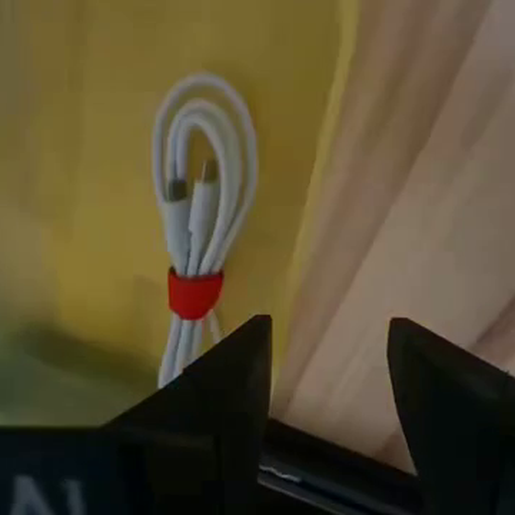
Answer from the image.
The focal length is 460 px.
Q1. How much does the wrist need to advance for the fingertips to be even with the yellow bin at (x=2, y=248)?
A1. 9.5 centimetres

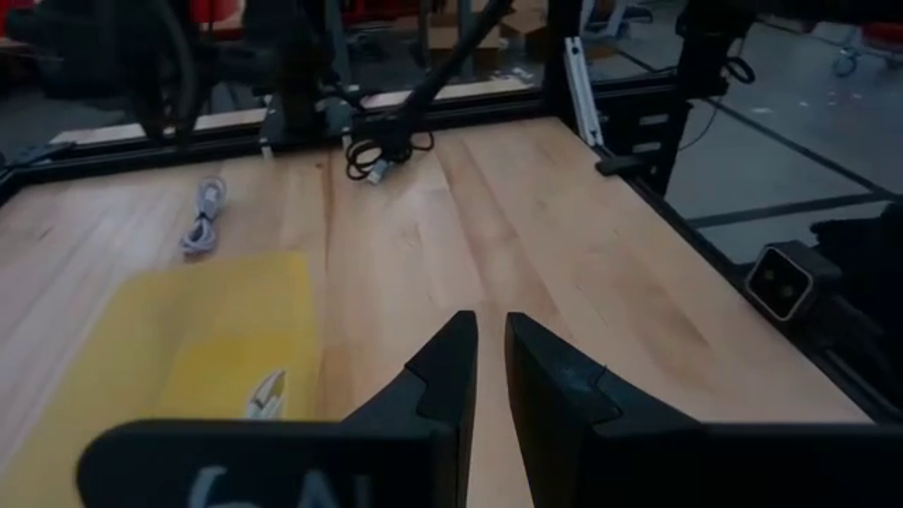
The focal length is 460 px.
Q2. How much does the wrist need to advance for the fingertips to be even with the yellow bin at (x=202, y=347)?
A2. 21.1 centimetres

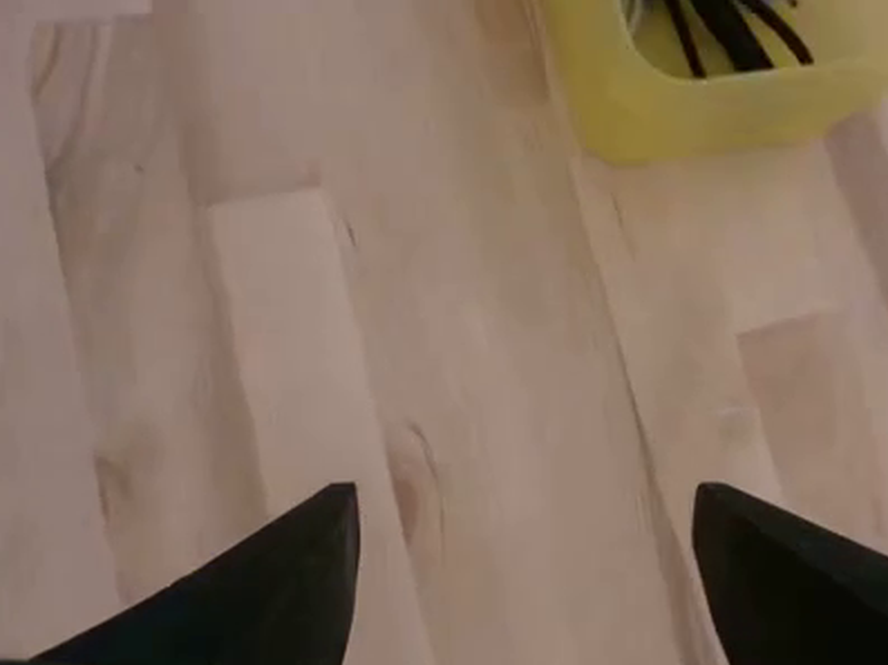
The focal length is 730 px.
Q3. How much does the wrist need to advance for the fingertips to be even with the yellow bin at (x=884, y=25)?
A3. 19.5 centimetres

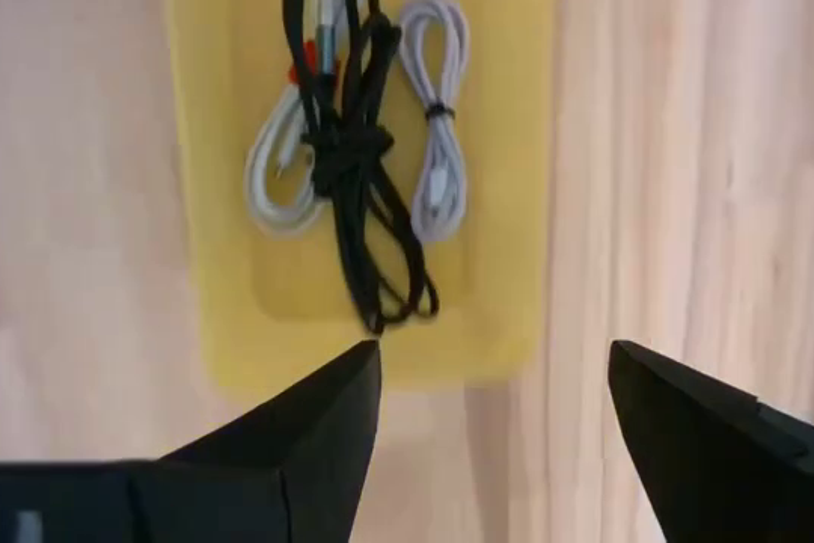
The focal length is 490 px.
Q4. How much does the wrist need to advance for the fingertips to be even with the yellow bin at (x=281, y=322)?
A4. 12.1 centimetres

